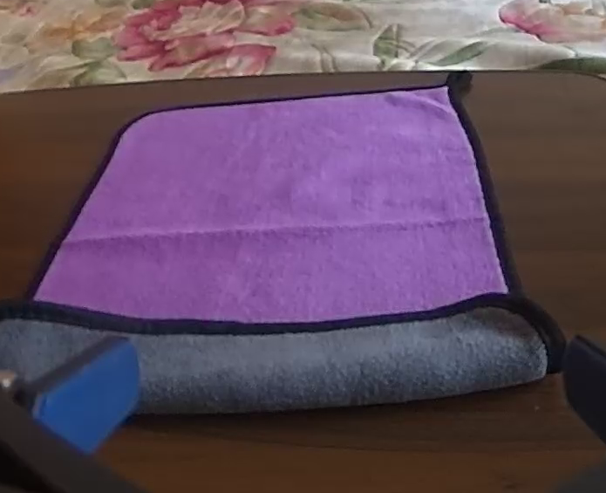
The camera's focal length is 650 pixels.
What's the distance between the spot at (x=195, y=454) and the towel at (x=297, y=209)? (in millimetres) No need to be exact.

178

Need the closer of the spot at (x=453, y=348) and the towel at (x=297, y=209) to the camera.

spot at (x=453, y=348)

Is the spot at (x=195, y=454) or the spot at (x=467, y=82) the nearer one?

spot at (x=195, y=454)

